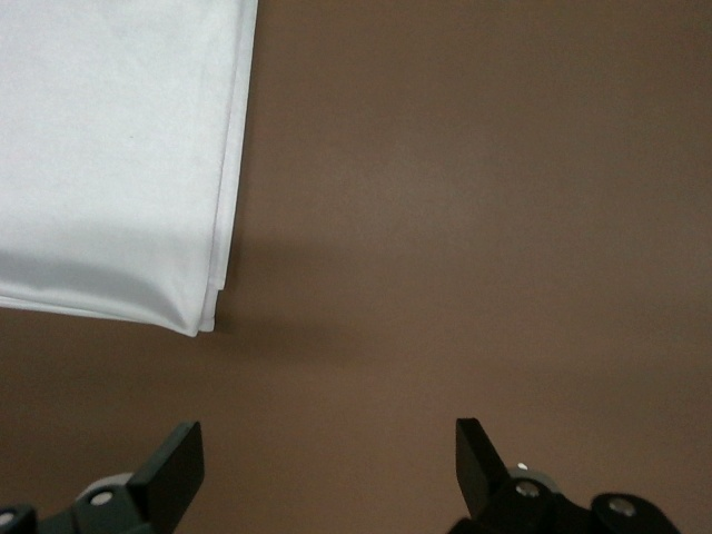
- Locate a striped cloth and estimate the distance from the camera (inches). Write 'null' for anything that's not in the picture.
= null
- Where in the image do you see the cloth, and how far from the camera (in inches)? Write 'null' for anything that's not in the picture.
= (111, 145), 13.9 inches
